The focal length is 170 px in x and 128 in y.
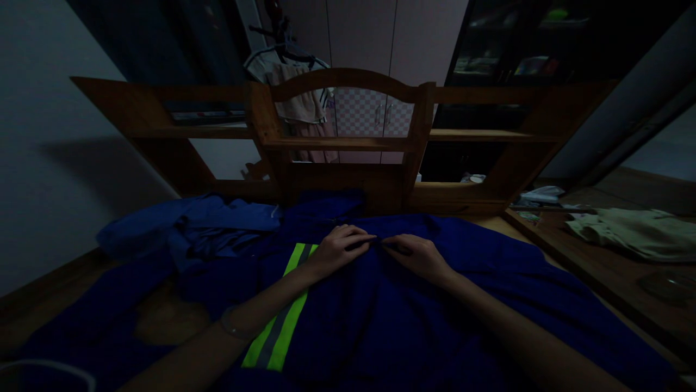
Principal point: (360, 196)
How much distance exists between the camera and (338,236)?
0.290 metres

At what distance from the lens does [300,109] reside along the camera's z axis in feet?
3.559

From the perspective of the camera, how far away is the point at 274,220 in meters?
0.416

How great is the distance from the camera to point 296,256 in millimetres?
327

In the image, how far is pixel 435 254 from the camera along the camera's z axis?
0.267 meters

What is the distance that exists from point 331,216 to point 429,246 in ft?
0.713

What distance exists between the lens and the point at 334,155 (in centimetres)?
152.3

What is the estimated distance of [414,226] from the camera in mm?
395

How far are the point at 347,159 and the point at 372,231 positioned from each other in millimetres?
1499

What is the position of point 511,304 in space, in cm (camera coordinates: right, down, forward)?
(22.3, 21.2, 25.0)

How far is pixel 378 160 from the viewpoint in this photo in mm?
1702

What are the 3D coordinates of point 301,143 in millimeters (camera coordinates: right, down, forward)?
(-139, -164, 392)

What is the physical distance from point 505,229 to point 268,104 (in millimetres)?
732

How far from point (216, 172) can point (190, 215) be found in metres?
0.682

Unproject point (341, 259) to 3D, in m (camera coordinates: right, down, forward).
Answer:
(-0.033, 0.137, 0.275)

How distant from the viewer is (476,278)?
0.949ft
